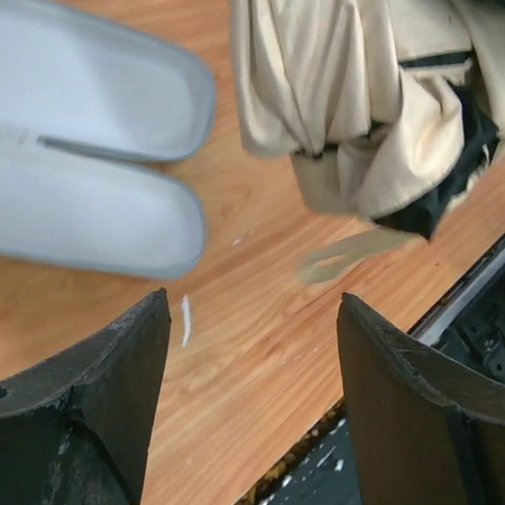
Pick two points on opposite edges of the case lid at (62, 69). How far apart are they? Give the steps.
True size ≈ 8.3 cm
Edges: (46, 137), (77, 11)
Size in pixels = sqrt((77 - 46)^2 + (137 - 11)^2) = 130 px
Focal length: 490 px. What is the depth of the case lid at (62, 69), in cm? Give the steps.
Distance from the camera = focal length * true size / size in pixels = 490 * 8.3 / 130 = 31.3 cm
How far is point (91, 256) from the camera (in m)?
0.30
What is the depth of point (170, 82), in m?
0.34
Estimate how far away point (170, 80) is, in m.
0.34
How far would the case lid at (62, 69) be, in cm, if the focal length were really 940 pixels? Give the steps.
Distance from the camera = focal length * true size / size in pixels = 940 * 8.3 / 130 = 60.0 cm
